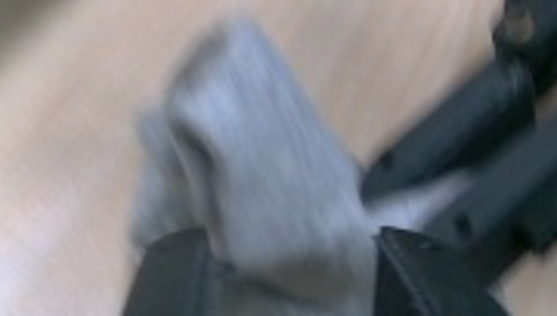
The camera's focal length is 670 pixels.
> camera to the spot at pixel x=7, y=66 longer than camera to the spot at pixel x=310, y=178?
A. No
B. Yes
B
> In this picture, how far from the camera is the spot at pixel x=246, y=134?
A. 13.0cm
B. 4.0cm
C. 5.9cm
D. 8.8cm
D
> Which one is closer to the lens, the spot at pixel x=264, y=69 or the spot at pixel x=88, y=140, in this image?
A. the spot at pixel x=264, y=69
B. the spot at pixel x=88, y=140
A
